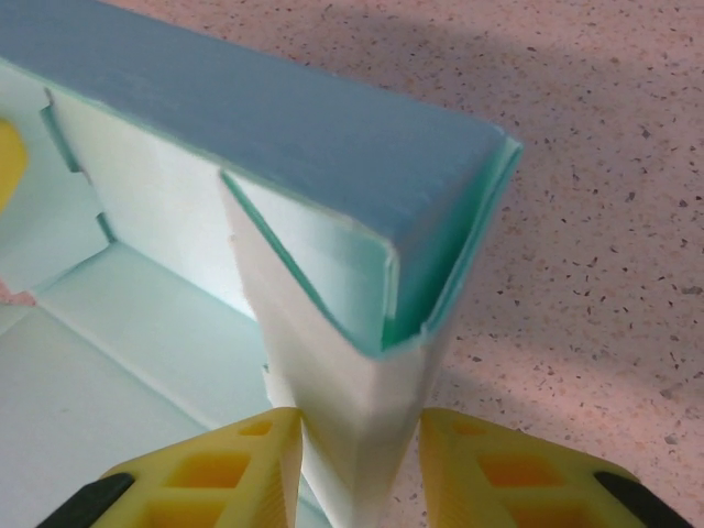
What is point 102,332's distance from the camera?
19.0 cm

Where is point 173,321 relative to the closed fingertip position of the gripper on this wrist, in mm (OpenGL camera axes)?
(-81, 11, -96)

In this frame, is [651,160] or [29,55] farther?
[651,160]

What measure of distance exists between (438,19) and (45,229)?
22.1 cm

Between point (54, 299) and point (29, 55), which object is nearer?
point (29, 55)

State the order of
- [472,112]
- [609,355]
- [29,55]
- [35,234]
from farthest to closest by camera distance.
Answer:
[472,112] → [609,355] → [35,234] → [29,55]

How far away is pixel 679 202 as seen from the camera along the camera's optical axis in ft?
0.611

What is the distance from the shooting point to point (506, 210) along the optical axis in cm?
20.4

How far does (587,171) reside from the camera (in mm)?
199

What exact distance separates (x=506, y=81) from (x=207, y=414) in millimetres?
214

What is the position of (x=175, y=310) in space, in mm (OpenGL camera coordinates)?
(-79, -19, -190)

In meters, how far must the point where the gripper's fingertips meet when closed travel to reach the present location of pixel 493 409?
0.112

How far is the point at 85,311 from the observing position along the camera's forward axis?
193 mm

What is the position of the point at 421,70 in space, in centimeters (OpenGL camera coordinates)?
(3.7, 10.8, -23.5)

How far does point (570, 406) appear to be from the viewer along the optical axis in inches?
7.00

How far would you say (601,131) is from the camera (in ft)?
0.665

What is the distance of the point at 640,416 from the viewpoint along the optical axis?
17.1cm

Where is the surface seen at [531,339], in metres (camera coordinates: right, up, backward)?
(0.078, -0.031, -0.188)

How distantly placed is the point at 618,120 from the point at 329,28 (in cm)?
16.9

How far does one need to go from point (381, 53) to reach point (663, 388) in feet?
0.708

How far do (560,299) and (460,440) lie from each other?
137 mm

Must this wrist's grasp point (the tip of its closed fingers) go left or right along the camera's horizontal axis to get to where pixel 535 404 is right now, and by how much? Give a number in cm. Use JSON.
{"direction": "right", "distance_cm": 7.5}

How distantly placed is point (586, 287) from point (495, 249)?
0.042 metres

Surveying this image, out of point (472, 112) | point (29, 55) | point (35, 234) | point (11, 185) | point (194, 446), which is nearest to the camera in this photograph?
point (194, 446)

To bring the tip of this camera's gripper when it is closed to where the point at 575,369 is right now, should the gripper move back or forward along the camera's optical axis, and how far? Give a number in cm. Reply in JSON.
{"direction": "forward", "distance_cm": 8.8}

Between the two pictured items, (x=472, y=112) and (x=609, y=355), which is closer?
(x=609, y=355)

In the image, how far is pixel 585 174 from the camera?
19.9cm
